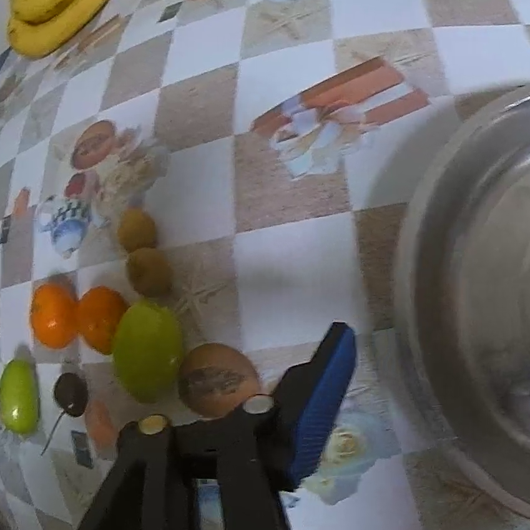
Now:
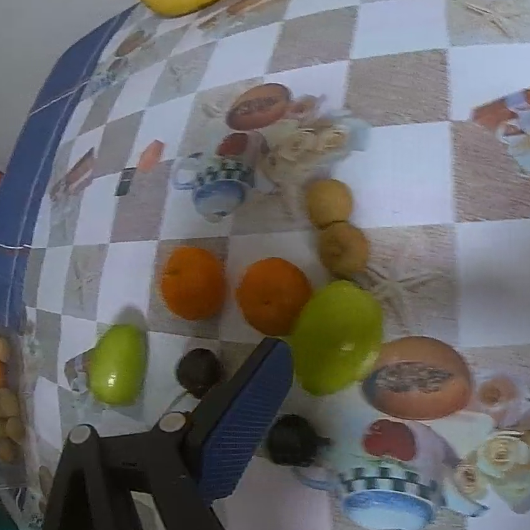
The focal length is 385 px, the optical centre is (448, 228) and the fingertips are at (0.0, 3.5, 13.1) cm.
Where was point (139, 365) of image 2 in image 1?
[33, 395]
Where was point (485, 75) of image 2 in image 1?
[270, 83]
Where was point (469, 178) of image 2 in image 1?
[246, 189]
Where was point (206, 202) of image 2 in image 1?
[60, 241]
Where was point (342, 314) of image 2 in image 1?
[137, 331]
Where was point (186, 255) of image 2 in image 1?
[42, 292]
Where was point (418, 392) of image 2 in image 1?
[220, 394]
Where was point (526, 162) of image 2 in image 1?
[296, 165]
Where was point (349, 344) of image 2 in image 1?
[149, 357]
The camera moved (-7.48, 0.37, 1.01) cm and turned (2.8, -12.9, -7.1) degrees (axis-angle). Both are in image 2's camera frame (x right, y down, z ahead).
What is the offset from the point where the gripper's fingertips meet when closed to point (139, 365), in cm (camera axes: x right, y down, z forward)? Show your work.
Match in image 1: (33, 395)
Lens distortion: too large to triangulate
Depth by eye ≈ 16.6 cm
Right of the camera ≈ -18.8 cm
Down from the camera ≈ 8.4 cm
Offset = (right, down, depth) − fingertips = (-18.8, 8.4, 16.6) − (0.0, 3.5, 13.1) = (-18.8, 4.9, 3.5) cm
Between the fingers? no
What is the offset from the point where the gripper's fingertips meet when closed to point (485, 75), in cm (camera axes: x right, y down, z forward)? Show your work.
Match in image 1: (270, 83)
Lens distortion: too large to triangulate
Depth by eye ≈ 22.5 cm
Right of the camera ≈ 2.3 cm
Down from the camera ≈ -9.5 cm
Offset = (right, down, depth) − fingertips = (2.3, -9.5, 22.5) − (0.0, 3.5, 13.1) = (2.3, -13.0, 9.4) cm
Between the fingers? no
